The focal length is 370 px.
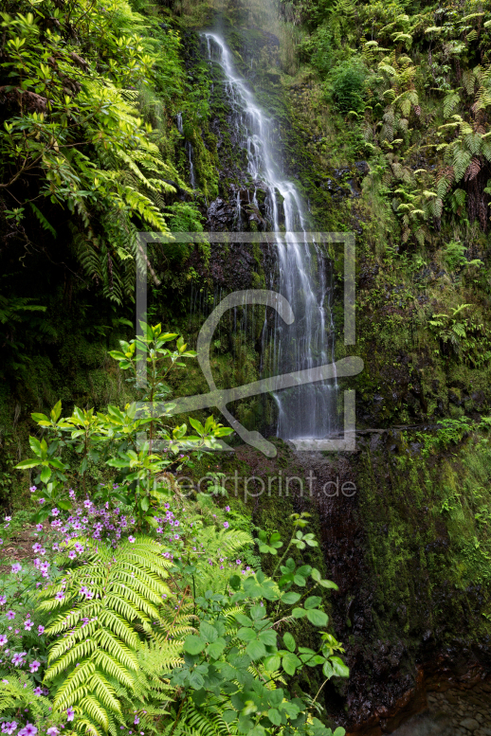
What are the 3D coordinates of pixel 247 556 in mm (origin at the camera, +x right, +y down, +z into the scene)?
(20, 1610, 3140)

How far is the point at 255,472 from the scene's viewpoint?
4.55 meters

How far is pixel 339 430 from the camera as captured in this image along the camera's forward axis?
633cm

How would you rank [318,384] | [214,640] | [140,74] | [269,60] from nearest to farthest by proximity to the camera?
[214,640] < [140,74] < [318,384] < [269,60]

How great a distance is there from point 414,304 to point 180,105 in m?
5.58

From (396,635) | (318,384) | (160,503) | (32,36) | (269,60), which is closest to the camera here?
(160,503)

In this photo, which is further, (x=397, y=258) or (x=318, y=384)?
(x=397, y=258)

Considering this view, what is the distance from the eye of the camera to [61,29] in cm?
293

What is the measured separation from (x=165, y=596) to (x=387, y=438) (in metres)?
5.00

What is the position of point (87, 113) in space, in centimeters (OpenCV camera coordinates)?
(-125, -202, 289)

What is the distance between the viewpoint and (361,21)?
932cm

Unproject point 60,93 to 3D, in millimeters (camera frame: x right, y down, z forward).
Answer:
(-1388, -2061, 2735)

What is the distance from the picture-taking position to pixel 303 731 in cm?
130

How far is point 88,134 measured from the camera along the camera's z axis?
288 centimetres

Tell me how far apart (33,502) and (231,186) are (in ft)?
17.6

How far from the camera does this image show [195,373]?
202 inches

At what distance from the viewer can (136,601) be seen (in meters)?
1.57

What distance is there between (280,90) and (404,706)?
11869 millimetres

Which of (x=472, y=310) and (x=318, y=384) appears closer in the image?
(x=318, y=384)

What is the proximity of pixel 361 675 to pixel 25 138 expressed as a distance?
20.2 ft

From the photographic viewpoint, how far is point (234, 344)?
5569mm

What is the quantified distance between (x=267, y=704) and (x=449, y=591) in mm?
5550

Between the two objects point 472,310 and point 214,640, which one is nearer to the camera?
point 214,640
